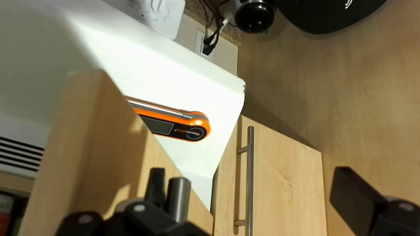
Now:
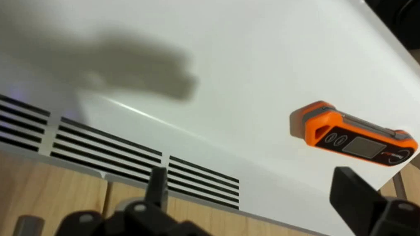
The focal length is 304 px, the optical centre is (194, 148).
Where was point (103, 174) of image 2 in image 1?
out of view
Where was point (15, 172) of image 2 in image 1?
out of view
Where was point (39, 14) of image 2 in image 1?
out of view
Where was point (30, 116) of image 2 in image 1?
out of view
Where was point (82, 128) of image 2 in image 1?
out of view
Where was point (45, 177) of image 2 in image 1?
out of view
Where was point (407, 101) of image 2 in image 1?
[184, 87]
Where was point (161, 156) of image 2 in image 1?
out of view
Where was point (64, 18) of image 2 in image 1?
out of view
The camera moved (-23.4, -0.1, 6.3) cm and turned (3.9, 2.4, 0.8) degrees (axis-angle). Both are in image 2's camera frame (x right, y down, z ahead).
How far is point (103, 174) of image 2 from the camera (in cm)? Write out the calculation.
Match in image 1: out of view, so can't triangulate
Depth ≈ 21.4 cm
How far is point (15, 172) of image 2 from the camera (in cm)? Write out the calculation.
Match in image 1: out of view, so can't triangulate
Depth ≈ 17.4 cm
